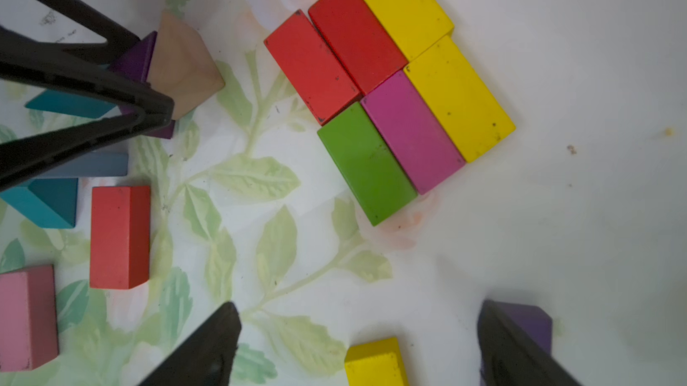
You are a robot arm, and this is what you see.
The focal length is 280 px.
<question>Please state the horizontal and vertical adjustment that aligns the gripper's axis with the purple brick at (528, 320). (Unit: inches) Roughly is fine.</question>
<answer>Right by 3 inches, down by 2 inches.</answer>
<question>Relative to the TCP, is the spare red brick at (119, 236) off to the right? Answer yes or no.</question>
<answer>No.</answer>
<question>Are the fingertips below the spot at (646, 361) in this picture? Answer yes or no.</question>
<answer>No.</answer>
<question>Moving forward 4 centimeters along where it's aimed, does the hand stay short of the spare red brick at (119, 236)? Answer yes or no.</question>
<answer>Yes.</answer>
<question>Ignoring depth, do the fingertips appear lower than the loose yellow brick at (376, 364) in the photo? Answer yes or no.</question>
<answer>No.</answer>
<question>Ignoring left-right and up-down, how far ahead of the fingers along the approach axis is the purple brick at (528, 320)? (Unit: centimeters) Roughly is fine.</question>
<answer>Roughly 3 centimeters.</answer>
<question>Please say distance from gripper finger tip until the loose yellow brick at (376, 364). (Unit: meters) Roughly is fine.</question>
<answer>Roughly 0.08 meters.</answer>
